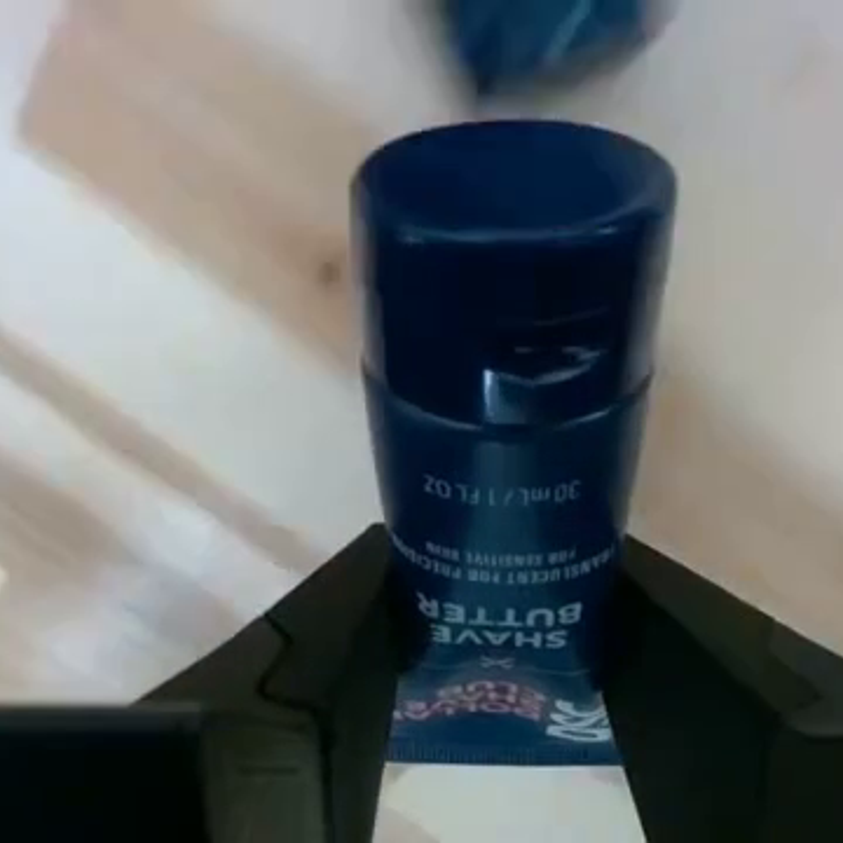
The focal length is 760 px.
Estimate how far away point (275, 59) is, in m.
0.130
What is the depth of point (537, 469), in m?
0.072
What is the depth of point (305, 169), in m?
0.136
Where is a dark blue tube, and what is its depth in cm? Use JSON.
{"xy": [511, 211], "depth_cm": 6.4}
